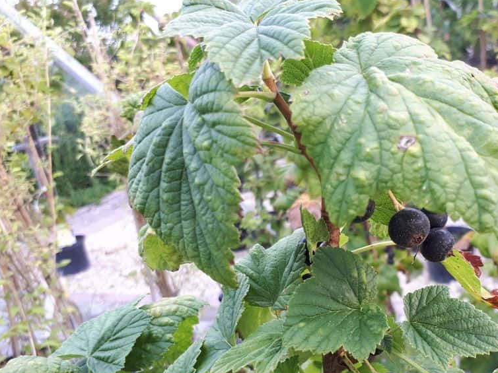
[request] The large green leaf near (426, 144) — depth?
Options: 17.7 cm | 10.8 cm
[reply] 17.7 cm
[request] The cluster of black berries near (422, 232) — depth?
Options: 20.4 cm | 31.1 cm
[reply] 20.4 cm
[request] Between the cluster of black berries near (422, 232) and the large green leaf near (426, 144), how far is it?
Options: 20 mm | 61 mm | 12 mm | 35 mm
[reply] 35 mm
